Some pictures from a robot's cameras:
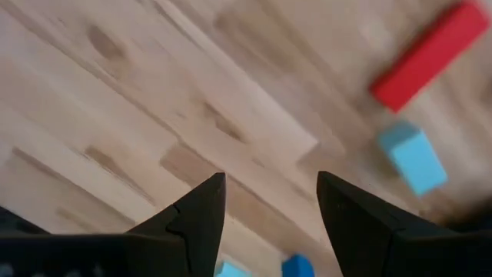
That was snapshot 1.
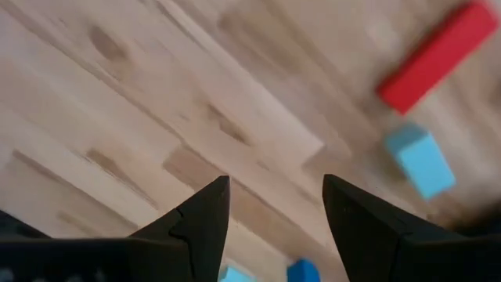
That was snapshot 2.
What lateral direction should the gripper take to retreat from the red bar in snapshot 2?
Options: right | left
left
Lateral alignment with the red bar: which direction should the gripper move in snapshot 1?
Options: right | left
right
